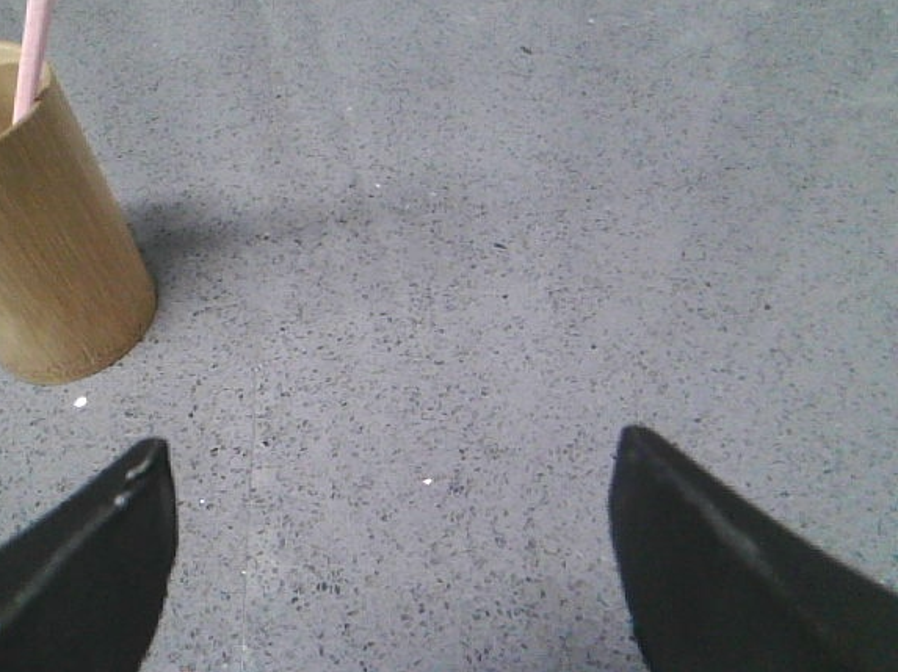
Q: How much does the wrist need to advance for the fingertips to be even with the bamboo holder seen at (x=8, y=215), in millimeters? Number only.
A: 172
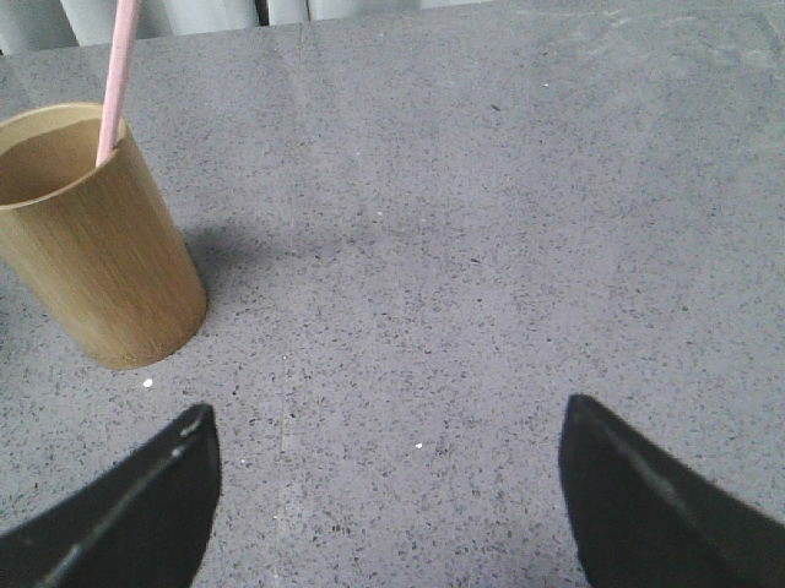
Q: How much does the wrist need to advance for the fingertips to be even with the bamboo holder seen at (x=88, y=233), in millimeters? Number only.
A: 171
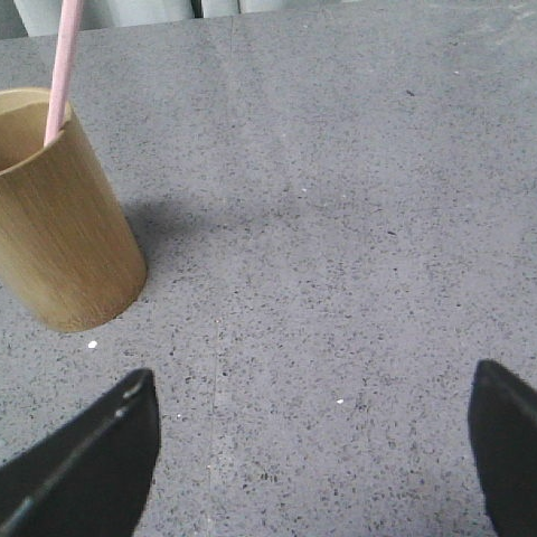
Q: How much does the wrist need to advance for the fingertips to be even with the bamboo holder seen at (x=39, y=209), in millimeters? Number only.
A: 172
